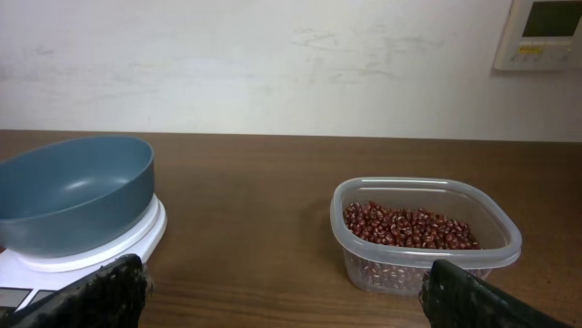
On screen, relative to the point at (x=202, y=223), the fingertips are lower.
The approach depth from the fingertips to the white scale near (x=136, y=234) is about 0.18 meters.
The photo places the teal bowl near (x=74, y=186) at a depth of 0.37 meters.
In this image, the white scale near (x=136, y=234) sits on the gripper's left.
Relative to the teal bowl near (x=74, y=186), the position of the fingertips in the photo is lower.
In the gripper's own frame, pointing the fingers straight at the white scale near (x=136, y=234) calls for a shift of 0.16 meters to the left and 0.13 meters down.
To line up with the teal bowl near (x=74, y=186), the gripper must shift left.
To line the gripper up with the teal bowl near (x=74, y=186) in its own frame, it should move 0.27 meters to the left and 0.11 meters down.
